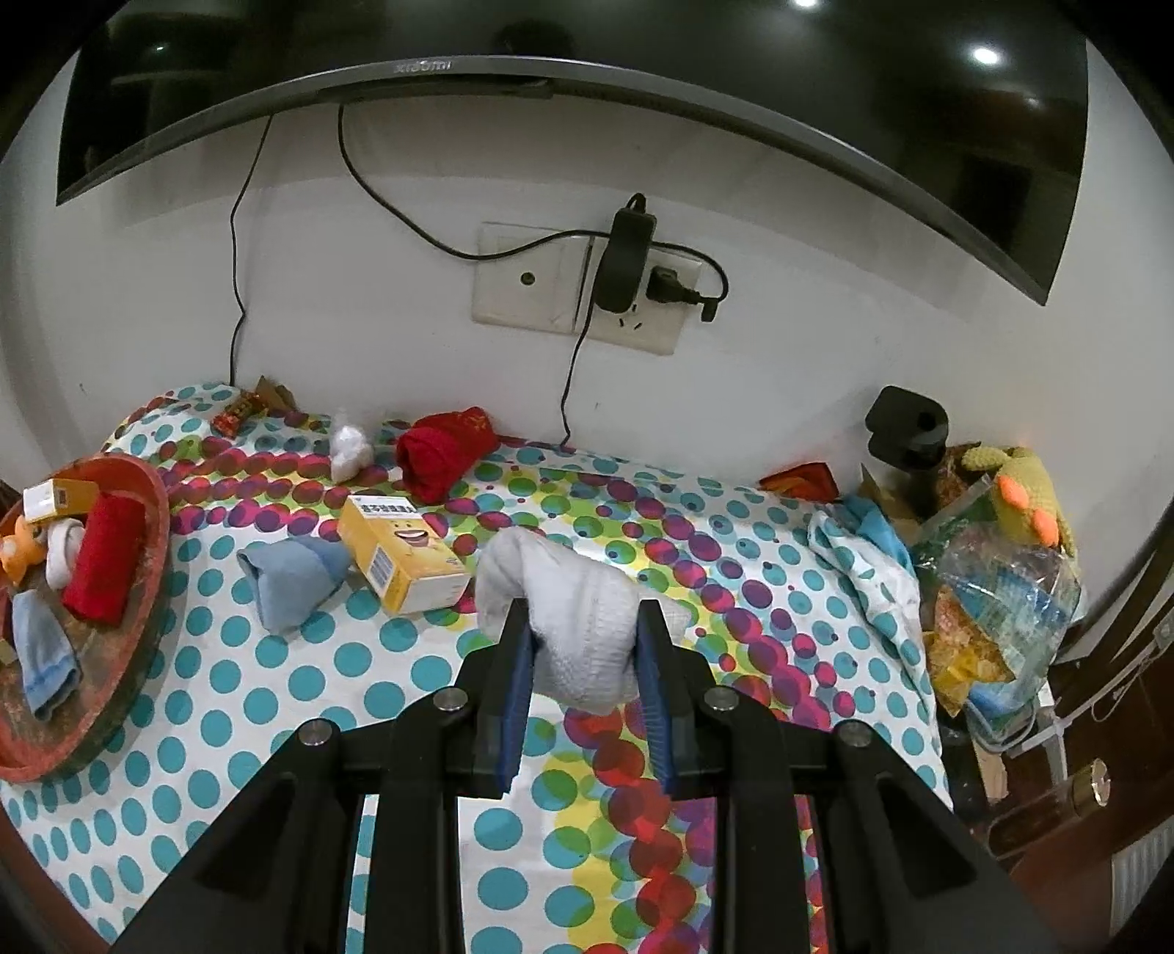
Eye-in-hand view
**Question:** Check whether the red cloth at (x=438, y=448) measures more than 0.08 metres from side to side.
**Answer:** no

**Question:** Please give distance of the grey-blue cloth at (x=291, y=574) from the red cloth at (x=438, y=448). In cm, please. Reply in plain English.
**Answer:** Measured point to point, the grey-blue cloth at (x=291, y=574) and the red cloth at (x=438, y=448) are 14 centimetres apart.

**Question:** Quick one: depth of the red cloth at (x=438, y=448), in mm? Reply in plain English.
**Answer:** Seen from the camera, the red cloth at (x=438, y=448) lies at a depth of 322 millimetres.

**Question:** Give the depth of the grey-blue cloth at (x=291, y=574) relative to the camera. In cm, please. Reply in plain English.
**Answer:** The grey-blue cloth at (x=291, y=574) sits 22 centimetres from the camera.

